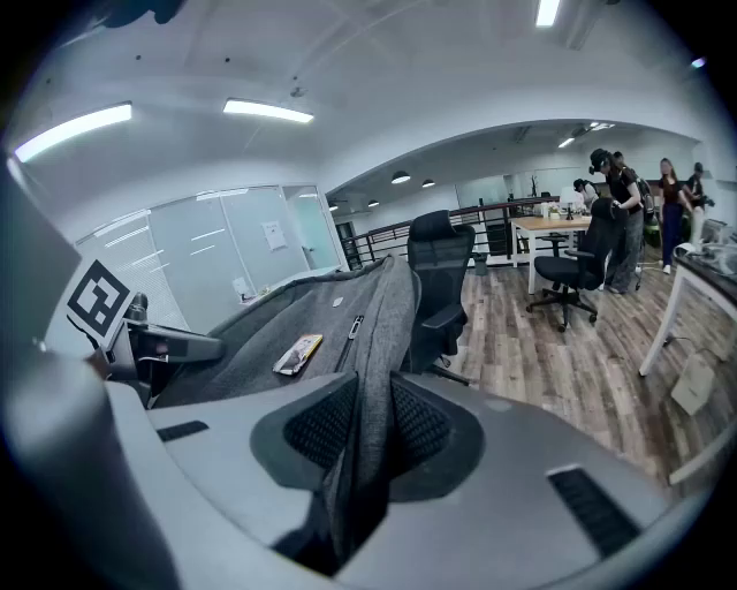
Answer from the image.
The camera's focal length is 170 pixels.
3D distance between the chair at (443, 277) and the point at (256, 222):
278.0 cm
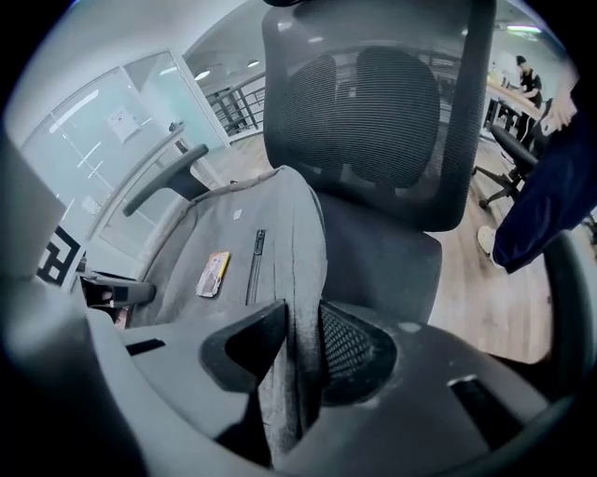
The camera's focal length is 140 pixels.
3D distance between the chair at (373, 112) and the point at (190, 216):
39.7 cm
